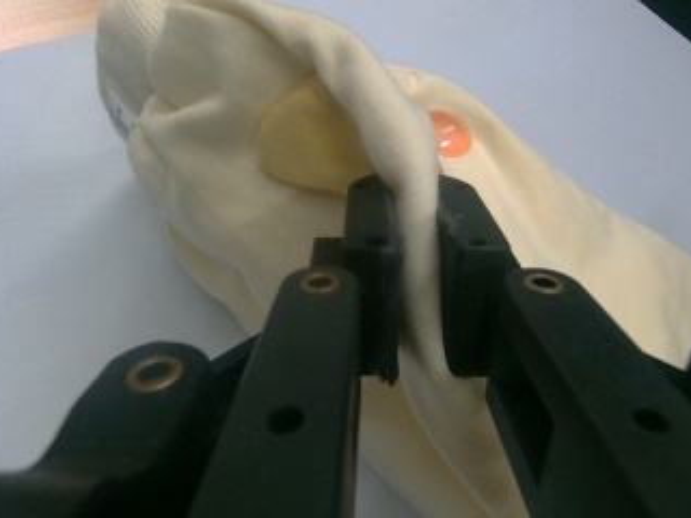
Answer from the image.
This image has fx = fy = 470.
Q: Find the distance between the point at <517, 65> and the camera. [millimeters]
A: 328mm.
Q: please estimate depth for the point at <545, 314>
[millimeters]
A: 71mm.
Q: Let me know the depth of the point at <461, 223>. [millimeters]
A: 94mm.
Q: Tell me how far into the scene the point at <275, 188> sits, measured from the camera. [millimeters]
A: 129mm.
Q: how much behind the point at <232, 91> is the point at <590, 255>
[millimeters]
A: 114mm.
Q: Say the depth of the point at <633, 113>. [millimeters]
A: 337mm.
